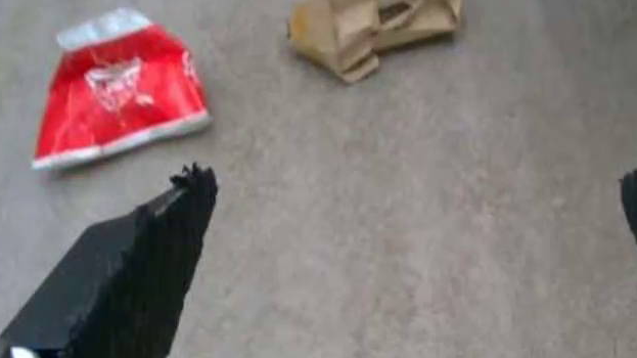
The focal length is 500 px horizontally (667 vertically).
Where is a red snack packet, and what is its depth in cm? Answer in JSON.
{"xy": [121, 87], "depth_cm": 46.0}
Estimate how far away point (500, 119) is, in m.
0.45
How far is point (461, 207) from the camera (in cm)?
40.9
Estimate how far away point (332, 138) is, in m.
0.46
